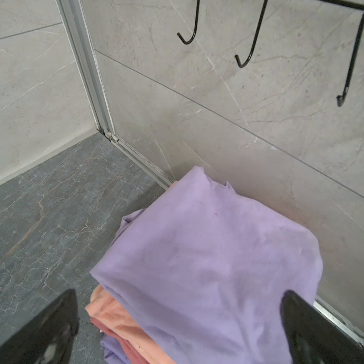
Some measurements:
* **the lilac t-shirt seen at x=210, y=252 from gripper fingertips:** 16.0 cm
